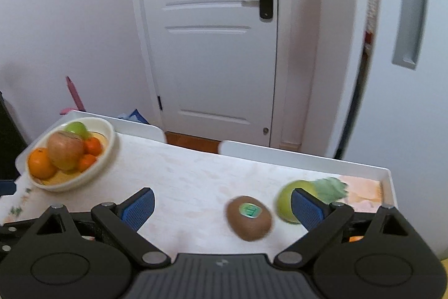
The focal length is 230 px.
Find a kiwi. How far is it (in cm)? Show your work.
Position in the image: (248, 216)
Edges: (233, 230), (263, 204)
Span in the image = sqrt((263 - 233)^2 + (230 - 204)^2) = 40 px
Physical span: about 4.7 cm
Distance = focal length * physical span / span in the image = 230 * 4.7 / 40 = 27.0 cm
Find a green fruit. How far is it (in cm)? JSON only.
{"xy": [78, 128], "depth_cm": 39.0}
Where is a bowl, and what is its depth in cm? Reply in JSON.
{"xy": [62, 183], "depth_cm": 29.9}
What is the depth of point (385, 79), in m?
0.280
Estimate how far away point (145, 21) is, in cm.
120.5
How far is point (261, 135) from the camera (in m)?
1.441
